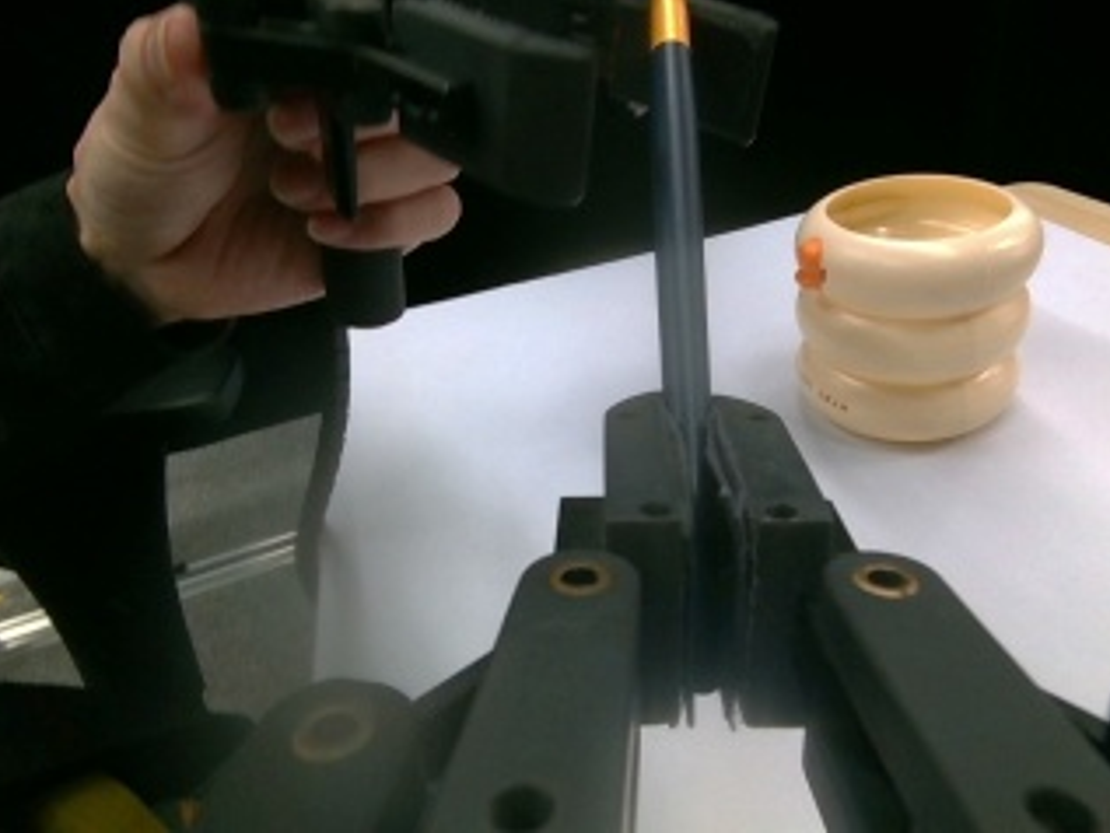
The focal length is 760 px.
Camera-to-cream ringed pot located at (915, 243) range, in centimetres? 30.0
Any idea how wide the cream ringed pot located at (915, 243) is, in centimetres? 9.6
